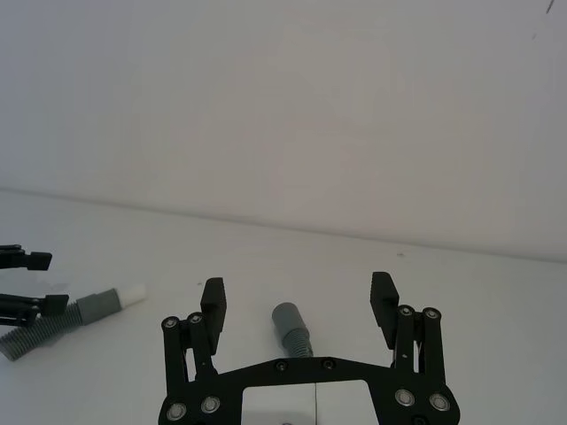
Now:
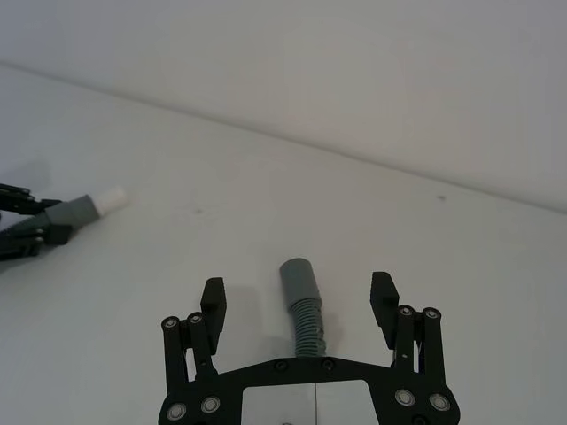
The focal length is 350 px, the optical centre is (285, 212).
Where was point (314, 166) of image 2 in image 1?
[291, 242]
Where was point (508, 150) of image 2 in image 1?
[441, 212]
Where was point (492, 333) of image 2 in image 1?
[457, 352]
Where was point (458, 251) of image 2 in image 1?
[419, 293]
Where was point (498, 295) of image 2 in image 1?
[457, 322]
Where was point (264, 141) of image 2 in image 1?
[248, 228]
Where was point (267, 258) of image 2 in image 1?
[260, 315]
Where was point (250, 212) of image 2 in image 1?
[242, 282]
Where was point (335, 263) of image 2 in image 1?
[318, 312]
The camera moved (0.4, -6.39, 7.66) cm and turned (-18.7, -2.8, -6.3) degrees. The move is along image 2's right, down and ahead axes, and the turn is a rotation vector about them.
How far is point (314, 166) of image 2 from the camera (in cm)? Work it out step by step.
Same point in image 1: (291, 242)
Lens distortion: small
Without the rotation = (291, 242) rotated by (18.7, 2.8, 6.3) degrees = (312, 128)
Shift in y = 128 - 166 = -38 px
Pixels from centre = 128 - 212 = -84 px
Depth = (focal length · move down - pixels from centre · move ahead) / shift = (350 · (-6.39) - (-84) · 7.66) / (-38) = (-2236.5 - (-643.44)) / (-38) = -1593.06 / (-38) = 41.9 cm
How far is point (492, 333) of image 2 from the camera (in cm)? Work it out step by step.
Same point in image 1: (457, 352)
Lens distortion: small
Without the rotation = (457, 352) rotated by (18.7, 2.8, 6.3) degrees = (455, 250)
Shift in y = 250 - 333 = -83 px
Pixels from centre = 250 - 212 = 38 px
Depth = (focal length · move down - pixels from centre · move ahead) / shift = (350 · (-6.39) - 38 · 7.66) / (-83) = (-2236.5 - 291.08) / (-83) = -2527.58 / (-83) = 30.5 cm
